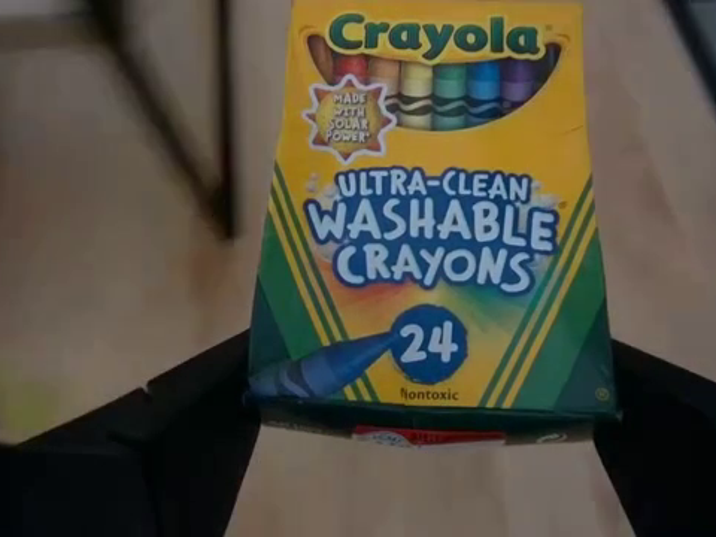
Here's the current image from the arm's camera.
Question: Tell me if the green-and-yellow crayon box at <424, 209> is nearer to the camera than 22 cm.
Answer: Yes

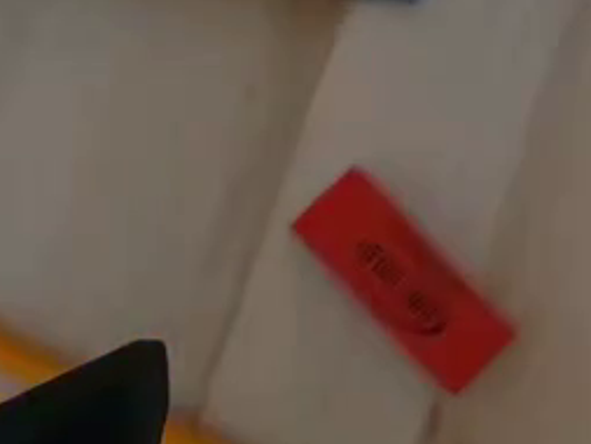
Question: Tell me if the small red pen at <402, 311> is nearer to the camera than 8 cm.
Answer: No

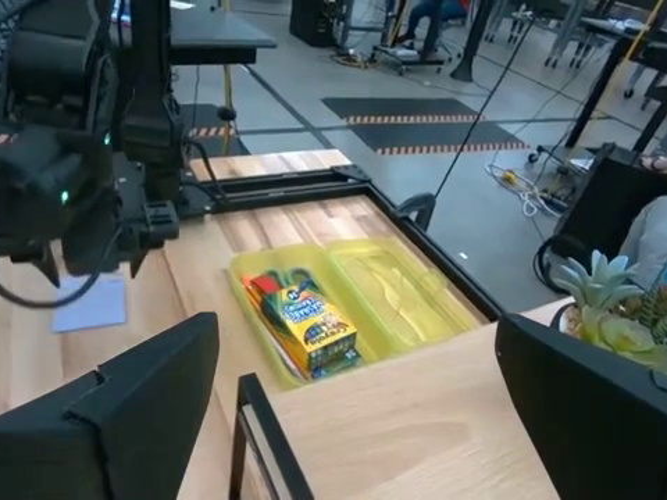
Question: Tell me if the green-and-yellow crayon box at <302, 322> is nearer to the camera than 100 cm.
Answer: Yes

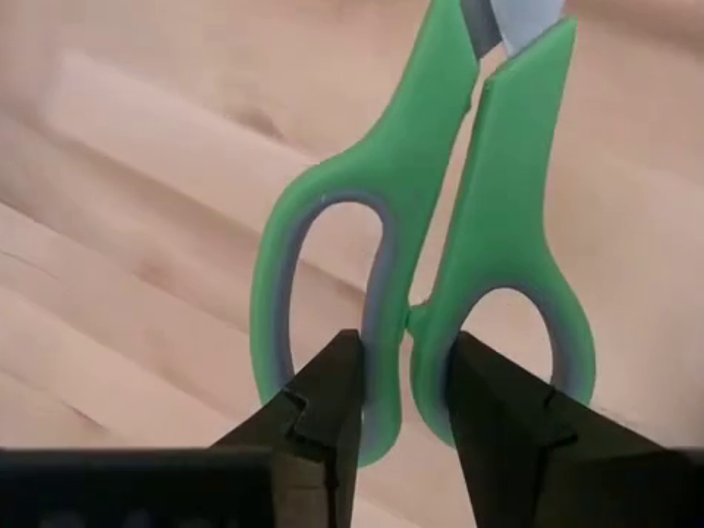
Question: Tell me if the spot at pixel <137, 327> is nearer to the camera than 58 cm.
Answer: Yes

